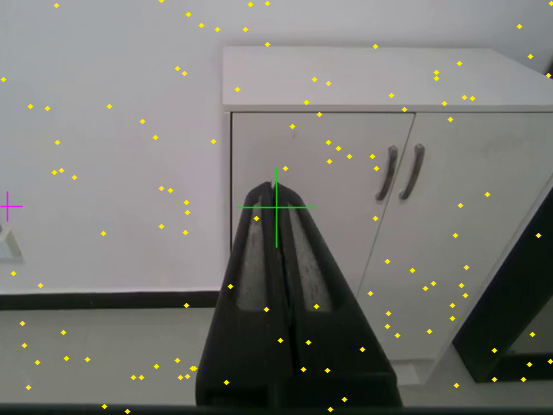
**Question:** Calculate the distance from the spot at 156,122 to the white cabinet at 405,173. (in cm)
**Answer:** 44 cm

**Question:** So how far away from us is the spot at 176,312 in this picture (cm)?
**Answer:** 100 cm

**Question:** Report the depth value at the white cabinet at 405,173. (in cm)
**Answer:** 52 cm

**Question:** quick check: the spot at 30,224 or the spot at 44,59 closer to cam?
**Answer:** the spot at 44,59

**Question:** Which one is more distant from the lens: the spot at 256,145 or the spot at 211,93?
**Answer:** the spot at 211,93

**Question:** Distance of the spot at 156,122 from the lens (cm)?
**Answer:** 69 cm

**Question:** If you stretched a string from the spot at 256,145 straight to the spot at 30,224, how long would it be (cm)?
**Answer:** 63 cm

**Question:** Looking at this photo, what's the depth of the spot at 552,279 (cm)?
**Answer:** 71 cm

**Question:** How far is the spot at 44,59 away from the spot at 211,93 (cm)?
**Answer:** 28 cm

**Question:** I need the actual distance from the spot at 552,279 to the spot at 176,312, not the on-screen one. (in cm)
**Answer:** 83 cm

